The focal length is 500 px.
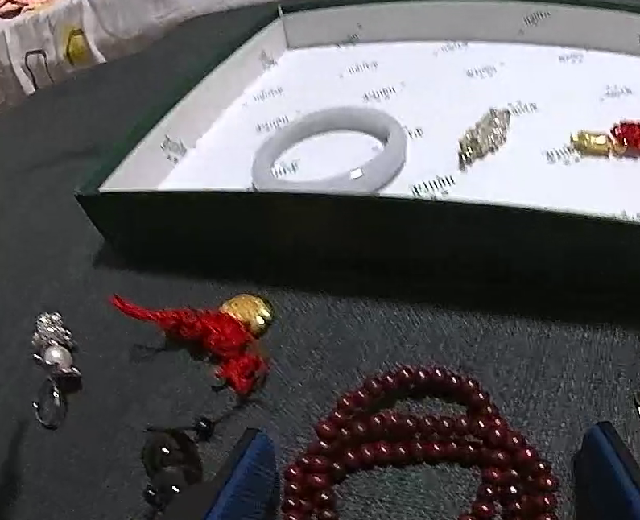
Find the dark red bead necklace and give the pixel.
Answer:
[423, 509]

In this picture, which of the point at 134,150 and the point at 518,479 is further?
the point at 134,150

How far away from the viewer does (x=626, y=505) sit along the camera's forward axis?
7.1 cm

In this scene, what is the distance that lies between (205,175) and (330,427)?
0.158 meters

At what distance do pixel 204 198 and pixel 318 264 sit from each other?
4.6 centimetres

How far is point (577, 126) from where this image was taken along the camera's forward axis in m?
0.200

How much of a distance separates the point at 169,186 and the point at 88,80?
0.313 metres

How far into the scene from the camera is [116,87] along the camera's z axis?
0.407 metres

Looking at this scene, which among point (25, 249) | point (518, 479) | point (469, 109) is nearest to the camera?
point (518, 479)

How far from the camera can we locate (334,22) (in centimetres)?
31.7

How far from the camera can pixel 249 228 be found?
0.560 feet

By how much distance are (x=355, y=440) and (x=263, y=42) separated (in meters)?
0.281

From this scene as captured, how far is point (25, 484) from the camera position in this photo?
0.147m

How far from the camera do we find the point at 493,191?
18.2 centimetres

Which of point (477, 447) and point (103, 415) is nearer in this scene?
point (477, 447)

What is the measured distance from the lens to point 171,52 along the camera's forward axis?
1.448ft

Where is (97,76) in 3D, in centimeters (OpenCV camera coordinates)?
(-24.2, -19.4, 45.9)

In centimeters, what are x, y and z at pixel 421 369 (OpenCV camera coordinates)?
(2.8, 3.0, 13.1)
